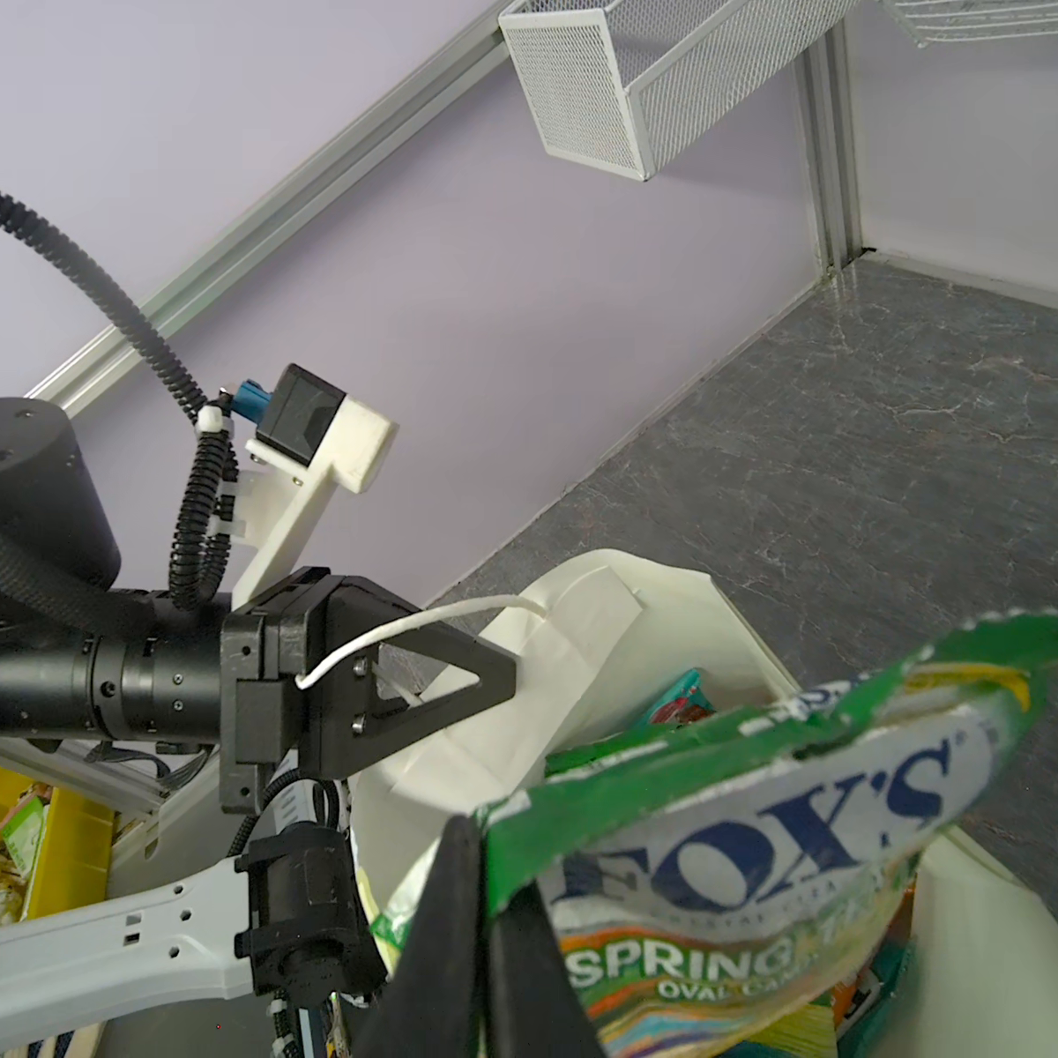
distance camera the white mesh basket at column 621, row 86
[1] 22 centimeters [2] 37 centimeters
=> 2
